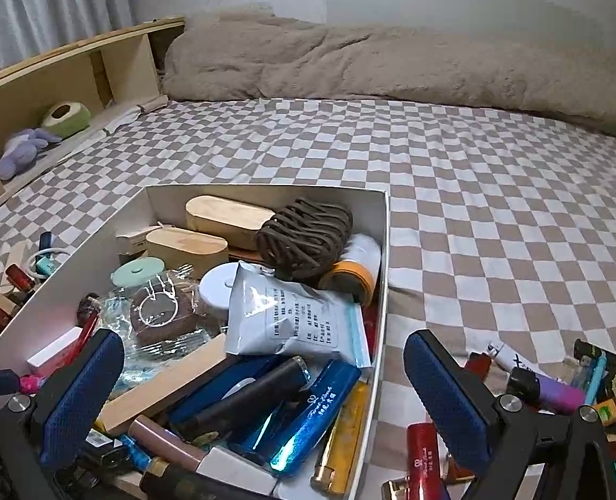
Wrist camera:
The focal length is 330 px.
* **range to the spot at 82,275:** 25.7 cm
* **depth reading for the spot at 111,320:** 21.8 cm
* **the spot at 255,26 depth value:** 90.1 cm
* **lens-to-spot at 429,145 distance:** 61.7 cm
